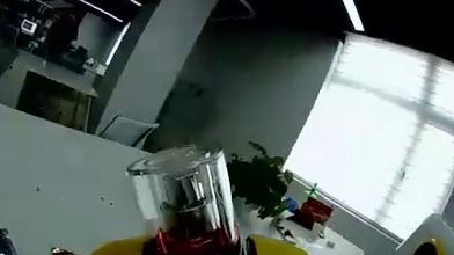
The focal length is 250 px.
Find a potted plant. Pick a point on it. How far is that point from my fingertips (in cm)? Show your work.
Where the fingertips would meet: pixel (195, 221), depth ≈ 12.4 cm
Potted plant: pixel (260, 180), depth ≈ 100.6 cm
Ahead = object depth - fingertip depth = 100.6 - 12.4 = 88.2 cm
Right of the fingertips ≈ 25.5 cm
Down from the fingertips ≈ 17.4 cm
Straight-line distance = sqrt(ahead^2 + right^2 + down^2) = sqrt(88.2^2 + 25.5^2 + 17.4^2) = 93.4 cm
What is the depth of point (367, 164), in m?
1.982
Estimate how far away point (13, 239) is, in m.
0.341
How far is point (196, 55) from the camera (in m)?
4.198
